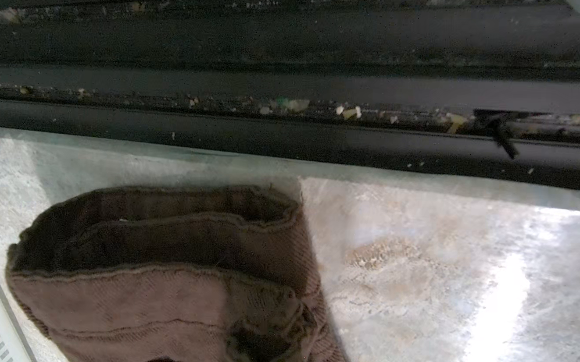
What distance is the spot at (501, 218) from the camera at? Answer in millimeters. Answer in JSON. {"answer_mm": 100}
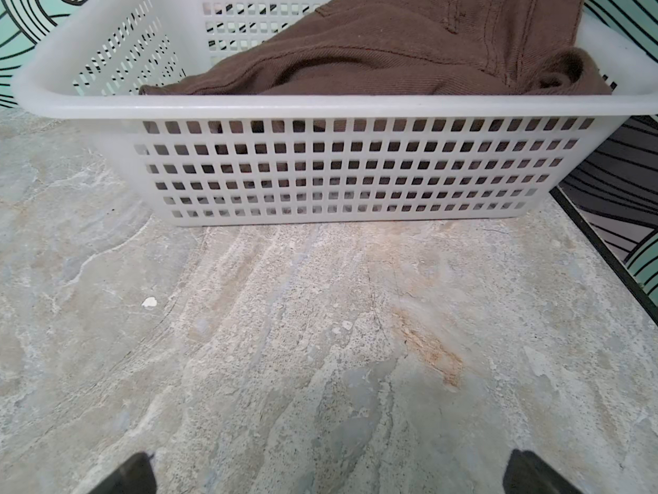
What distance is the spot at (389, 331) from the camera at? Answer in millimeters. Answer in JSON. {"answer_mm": 211}
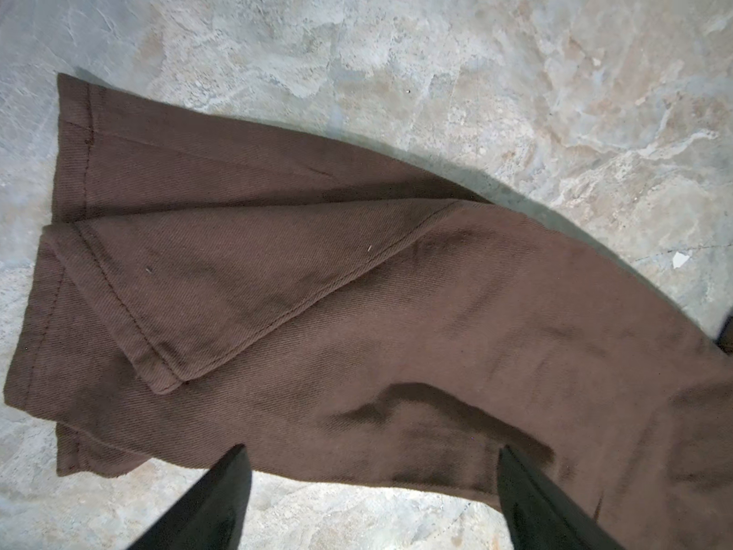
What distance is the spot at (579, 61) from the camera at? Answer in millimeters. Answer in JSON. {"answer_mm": 247}
